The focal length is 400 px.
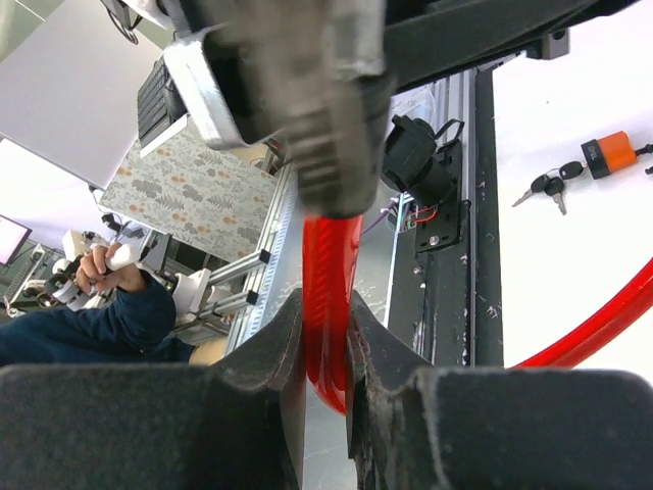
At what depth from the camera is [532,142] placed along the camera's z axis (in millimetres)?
538

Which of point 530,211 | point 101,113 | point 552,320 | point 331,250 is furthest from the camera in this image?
point 101,113

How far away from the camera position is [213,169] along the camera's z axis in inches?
93.47

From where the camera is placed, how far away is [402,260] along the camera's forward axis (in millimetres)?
605

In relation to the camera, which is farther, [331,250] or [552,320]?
[552,320]

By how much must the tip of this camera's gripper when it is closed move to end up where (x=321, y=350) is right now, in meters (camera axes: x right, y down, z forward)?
(-0.002, 0.011, -0.032)

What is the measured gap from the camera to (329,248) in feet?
0.338

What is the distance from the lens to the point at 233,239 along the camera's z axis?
2293 millimetres

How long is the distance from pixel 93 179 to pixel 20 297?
87.2 centimetres

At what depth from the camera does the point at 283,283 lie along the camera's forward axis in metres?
0.835

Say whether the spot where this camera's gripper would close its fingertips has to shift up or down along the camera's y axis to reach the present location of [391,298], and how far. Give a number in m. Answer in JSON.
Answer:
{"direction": "down", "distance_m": 0.053}

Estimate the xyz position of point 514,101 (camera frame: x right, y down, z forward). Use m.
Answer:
(0.279, -0.224, 0.599)

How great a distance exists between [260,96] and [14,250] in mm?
3083

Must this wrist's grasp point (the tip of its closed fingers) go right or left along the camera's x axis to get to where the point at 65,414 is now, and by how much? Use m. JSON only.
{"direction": "left", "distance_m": 0.021}

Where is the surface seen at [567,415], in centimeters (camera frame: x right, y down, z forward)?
(1.9, 1.3, 3.2)

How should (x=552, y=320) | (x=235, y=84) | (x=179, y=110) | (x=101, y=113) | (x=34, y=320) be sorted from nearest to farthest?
(x=235, y=84) < (x=552, y=320) < (x=179, y=110) < (x=34, y=320) < (x=101, y=113)

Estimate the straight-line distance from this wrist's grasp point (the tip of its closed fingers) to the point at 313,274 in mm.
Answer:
43

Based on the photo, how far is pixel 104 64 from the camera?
214.3 cm

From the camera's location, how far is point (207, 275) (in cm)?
108.0

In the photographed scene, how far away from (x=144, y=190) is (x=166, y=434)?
2307mm

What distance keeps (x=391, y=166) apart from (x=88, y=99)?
2185mm

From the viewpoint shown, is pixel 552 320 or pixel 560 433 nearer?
pixel 560 433

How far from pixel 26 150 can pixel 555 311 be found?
2422mm

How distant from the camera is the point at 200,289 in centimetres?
105.6

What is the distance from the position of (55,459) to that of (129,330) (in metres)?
1.063

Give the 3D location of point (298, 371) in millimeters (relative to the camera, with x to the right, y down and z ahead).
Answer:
(-6, 25, 81)

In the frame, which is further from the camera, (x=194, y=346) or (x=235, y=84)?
(x=194, y=346)
